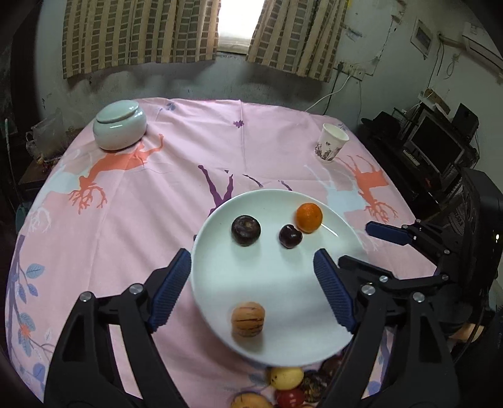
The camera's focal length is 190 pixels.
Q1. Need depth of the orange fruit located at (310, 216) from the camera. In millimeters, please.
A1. approx. 279 millimeters

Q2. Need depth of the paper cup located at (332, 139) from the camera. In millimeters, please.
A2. approx. 402 millimeters

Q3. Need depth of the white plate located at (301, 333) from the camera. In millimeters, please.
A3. approx. 192 millimeters

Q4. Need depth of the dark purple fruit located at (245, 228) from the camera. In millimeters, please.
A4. approx. 257 millimeters

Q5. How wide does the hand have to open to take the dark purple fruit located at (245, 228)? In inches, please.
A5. approx. 1.6 inches

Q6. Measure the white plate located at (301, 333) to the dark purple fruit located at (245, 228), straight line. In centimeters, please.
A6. approx. 16.0 centimeters

